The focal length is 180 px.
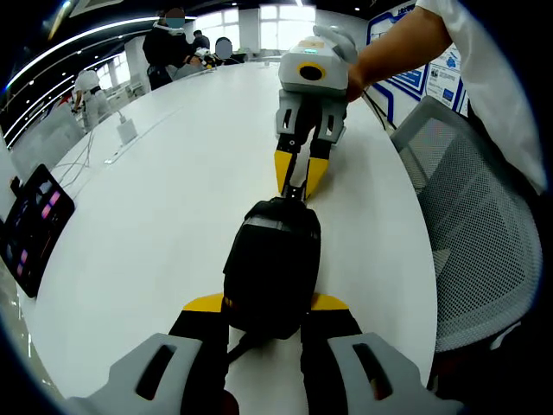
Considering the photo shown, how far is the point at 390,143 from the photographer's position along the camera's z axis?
32.1cm

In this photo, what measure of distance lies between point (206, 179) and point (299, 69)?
7.00 inches

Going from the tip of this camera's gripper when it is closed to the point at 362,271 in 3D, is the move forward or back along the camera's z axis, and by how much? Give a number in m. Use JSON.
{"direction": "forward", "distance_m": 0.039}

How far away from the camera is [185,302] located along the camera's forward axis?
0.440 ft

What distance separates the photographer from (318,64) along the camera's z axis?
134mm

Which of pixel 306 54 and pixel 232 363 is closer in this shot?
pixel 232 363

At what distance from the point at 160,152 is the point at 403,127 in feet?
1.701

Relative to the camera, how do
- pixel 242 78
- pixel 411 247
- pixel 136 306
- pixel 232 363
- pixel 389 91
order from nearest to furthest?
pixel 232 363 → pixel 136 306 → pixel 411 247 → pixel 242 78 → pixel 389 91

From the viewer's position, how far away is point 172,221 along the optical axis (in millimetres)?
189

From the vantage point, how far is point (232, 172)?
0.241 metres

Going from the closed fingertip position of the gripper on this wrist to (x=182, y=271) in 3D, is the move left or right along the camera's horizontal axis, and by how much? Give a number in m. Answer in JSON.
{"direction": "left", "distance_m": 0.088}

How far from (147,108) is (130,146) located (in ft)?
1.181

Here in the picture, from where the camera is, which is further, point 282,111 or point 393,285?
point 282,111

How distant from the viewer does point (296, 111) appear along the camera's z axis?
194mm

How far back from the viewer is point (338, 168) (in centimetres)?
25.3

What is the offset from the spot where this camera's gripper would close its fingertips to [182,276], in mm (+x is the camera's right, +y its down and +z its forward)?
(-87, 4, 34)

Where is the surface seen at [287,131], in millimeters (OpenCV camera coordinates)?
(19, -92, 199)

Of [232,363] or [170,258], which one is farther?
[170,258]

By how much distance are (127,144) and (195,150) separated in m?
0.232

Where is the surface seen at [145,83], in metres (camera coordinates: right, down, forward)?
(-3.420, -3.439, 3.136)

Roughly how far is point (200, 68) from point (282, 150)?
1604mm

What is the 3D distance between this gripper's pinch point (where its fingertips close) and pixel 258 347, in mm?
52

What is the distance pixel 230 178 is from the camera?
234 millimetres

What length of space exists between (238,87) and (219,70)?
818mm

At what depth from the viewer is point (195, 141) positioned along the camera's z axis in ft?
0.987

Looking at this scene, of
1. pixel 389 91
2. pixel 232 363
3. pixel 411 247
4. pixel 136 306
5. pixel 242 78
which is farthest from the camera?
pixel 389 91

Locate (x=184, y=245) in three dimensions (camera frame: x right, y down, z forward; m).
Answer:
(-0.090, 0.036, 0.171)
